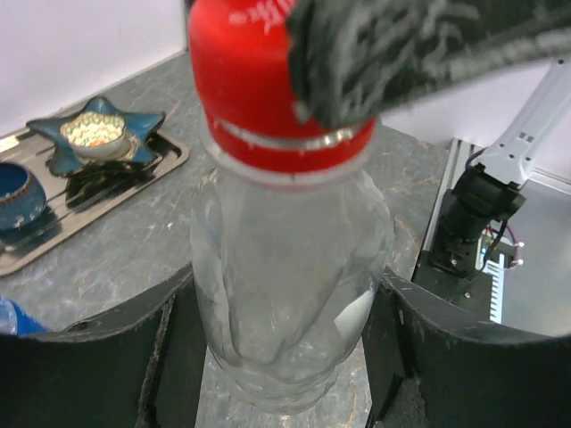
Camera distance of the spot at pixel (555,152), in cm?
That's 72.0 cm.
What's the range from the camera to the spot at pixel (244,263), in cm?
I'd estimate 8.5 cm.
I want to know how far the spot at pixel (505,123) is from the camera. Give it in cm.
It's roughly 74.1 cm from the lens.
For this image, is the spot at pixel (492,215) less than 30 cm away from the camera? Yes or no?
No.
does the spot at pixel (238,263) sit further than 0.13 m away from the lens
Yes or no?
No.
